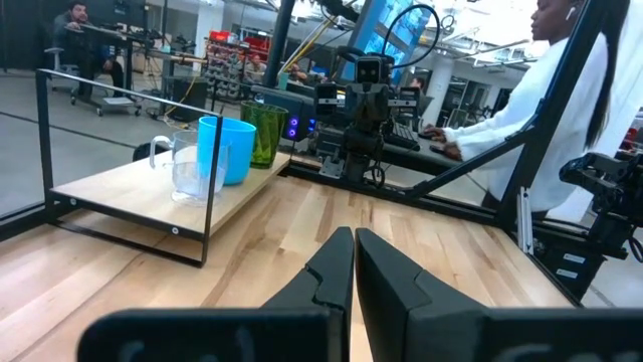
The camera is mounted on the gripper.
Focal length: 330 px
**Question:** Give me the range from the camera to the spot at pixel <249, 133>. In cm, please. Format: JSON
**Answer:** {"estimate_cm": 55.0}

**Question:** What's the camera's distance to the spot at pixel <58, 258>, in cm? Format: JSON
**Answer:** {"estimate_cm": 37.7}

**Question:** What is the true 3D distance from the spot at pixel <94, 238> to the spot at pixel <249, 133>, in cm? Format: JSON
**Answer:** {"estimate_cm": 26.8}

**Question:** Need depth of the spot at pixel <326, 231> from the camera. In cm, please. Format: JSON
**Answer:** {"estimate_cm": 62.3}

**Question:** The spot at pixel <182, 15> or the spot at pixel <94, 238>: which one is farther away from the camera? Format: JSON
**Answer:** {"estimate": "spot at pixel <182, 15>"}

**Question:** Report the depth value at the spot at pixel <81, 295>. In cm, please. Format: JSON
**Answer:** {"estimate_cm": 33.9}

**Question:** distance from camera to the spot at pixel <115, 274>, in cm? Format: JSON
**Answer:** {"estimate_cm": 37.9}

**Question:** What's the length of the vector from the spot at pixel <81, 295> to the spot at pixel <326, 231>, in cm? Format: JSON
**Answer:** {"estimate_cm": 38.6}

